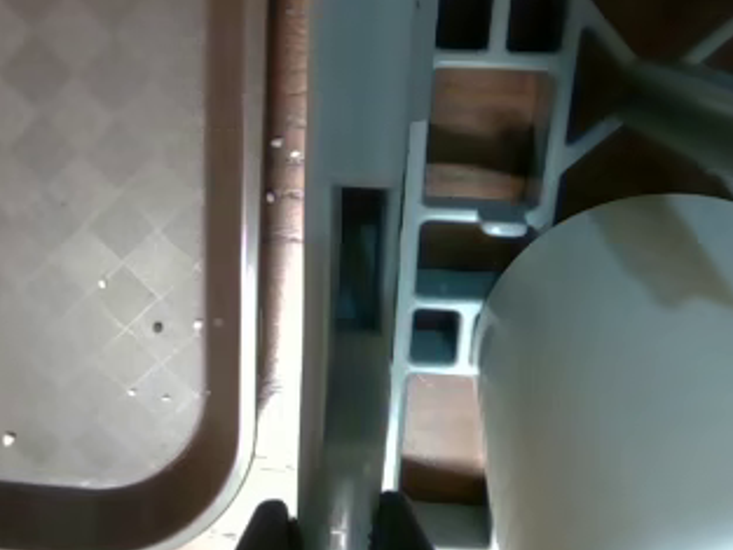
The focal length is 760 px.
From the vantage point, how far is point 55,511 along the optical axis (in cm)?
20.0

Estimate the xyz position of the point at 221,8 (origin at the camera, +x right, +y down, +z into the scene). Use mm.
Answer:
(-31, -56, 158)

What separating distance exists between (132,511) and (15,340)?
0.055 m

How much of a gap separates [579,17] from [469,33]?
20mm

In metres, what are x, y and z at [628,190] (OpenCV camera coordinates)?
(0.055, -0.018, 0.164)

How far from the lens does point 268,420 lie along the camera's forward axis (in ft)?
0.630

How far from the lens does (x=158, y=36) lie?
0.527 feet

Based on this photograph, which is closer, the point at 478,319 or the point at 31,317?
the point at 478,319

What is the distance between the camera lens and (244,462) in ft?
0.608

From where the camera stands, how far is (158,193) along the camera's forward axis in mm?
173

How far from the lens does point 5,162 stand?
0.171 meters

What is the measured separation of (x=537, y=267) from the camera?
0.474 ft

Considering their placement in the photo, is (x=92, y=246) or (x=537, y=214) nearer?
(x=537, y=214)

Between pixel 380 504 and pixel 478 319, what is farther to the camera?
pixel 478 319

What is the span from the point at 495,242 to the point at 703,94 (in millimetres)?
51

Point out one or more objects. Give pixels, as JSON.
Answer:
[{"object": "white cup", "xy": [722, 457]}]

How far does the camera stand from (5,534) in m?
0.195
